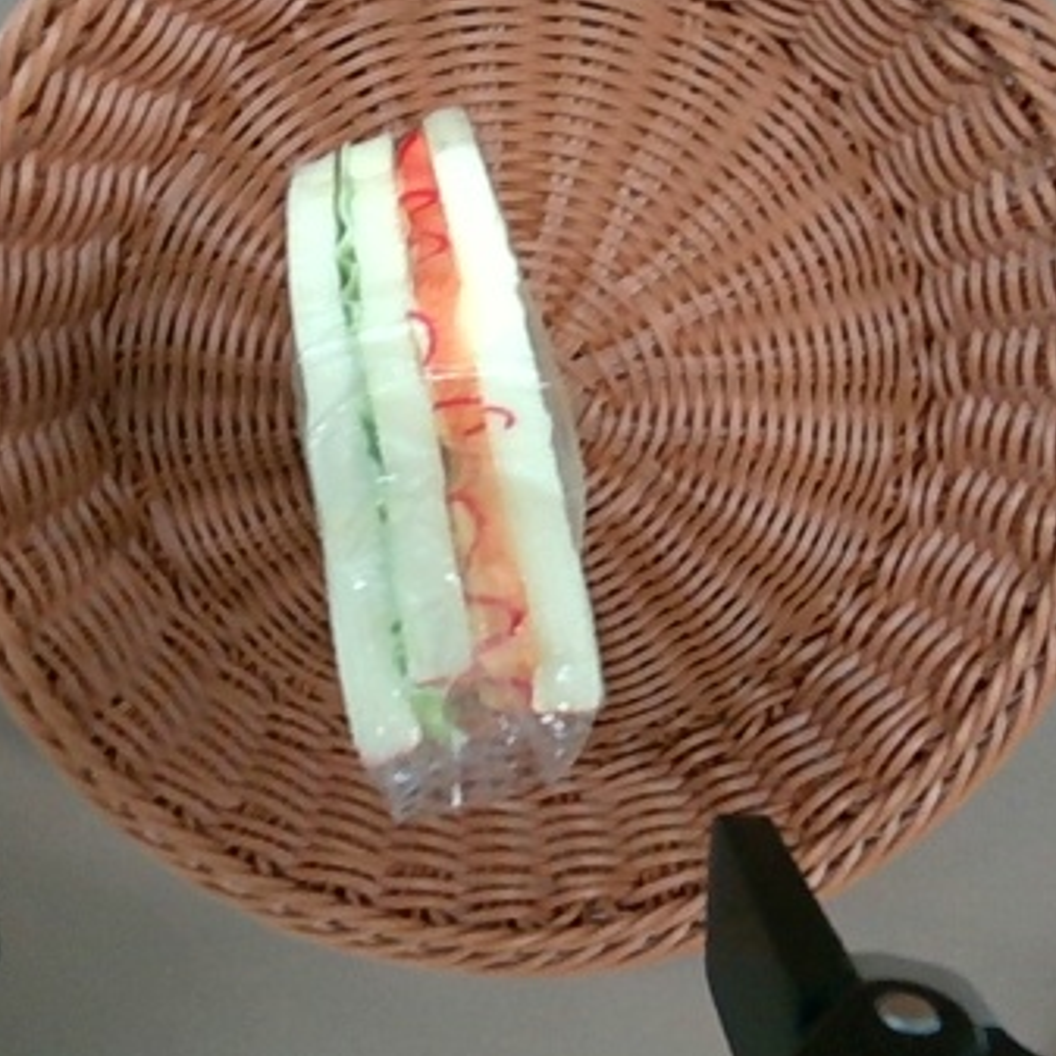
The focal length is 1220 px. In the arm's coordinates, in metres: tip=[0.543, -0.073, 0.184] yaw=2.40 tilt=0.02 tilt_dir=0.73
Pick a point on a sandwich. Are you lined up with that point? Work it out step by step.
Sandwich: at (433, 477)
Spot straight below the gripper: (382, 665)
Error right in the image ≈ 0.010 m
Error up in the image ≈ 0.031 m
Image right, in the arm's axes = (cos(yaw), sin(yaw)) = (cos(2.40), sin(2.40)) = (-0.737, 0.675)
Image up, in the arm's axes = (-sin(yaw), cos(yaw)) = (-0.675, -0.737)
Move = error right × image right + error up × image up = 0.010 × (-0.737, 0.675) + 0.031 × (-0.675, -0.737) = (-0.028, -0.016) m
New position = tip + move = (0.543, -0.073) + (-0.028, -0.016) = (0.515, -0.089) m
Distance to move = √((-0.028)² + (-0.016)²) = 0.032 m
Lined up (within 0.02 m)? 0.032 ≥ 0.02, so no
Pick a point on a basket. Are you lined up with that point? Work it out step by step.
Basket: at (850, 299)
Spot straight below the gripper: (382, 665)
Error right in the image ≈ 0.117 m
Error up in the image ≈ 0.059 m
Image right, in the arm's axes = (cos(yaw), sin(yaw)) = (cos(2.40), sin(2.40)) = (-0.737, 0.675)
Image up, in the arm's axes = (-sin(yaw), cos(yaw)) = (-0.675, -0.737)
Move = error right × image right + error up × image up = 0.117 × (-0.737, 0.675) + 0.059 × (-0.675, -0.737) = (-0.126, 0.035) m
New position = tip + move = (0.543, -0.073) + (-0.126, 0.035) = (0.417, -0.038) m
Distance to move = √((-0.126)² + 0.035²) = 0.131 m
Lined up (within 0.02 m)? 0.131 ≥ 0.02, so no
